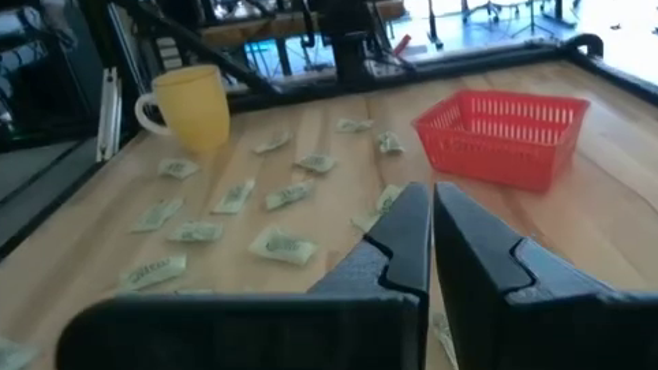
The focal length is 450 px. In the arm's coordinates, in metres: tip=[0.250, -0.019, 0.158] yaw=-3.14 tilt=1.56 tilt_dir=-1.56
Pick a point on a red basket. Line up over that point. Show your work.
Red basket: pixel (513, 146)
Where the gripper would land: below the picture
Gap right in the picture ≈ 0.071 m
Gap up in the picture ≈ 0.264 m
Picture right, in the arm's axes = (cos(yaw), sin(yaw)) = (cos(-3.14), sin(-3.14)) = (-1.000, -0.002)
Picture up, in the arm's axes = (-sin(yaw), cos(yaw)) = (0.002, -1.000)
Move = gap right × picture right + gap up × picture up = 0.071 × (-1.000, -0.002) + 0.264 × (0.002, -1.000) = (-0.070, -0.264) m
New position = tip + move = (0.250, -0.019) + (-0.070, -0.264) = (0.180, -0.283) m
Length of the move = √((-0.070)² + (-0.264)²) = 0.273 m
Already lined up (within 0.02 m)? 0.273 ≥ 0.02, so no
